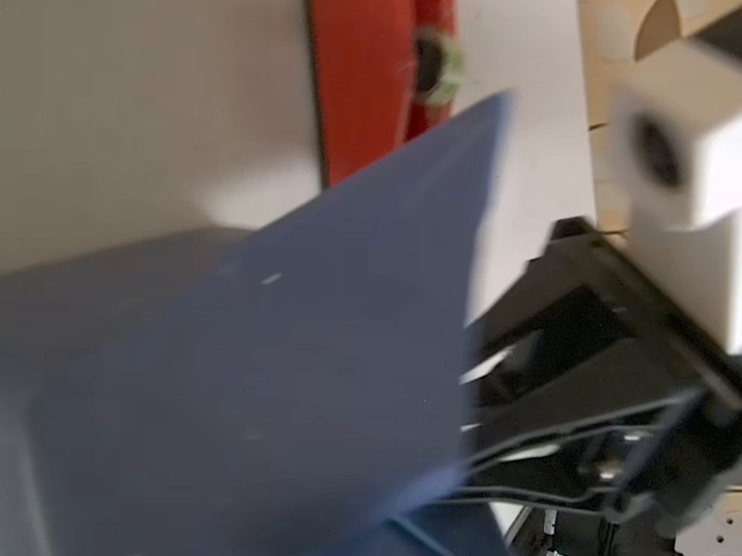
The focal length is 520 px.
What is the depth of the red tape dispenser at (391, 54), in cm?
29.2
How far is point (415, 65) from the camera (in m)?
0.280
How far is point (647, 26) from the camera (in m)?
0.653
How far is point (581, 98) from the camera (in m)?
0.643
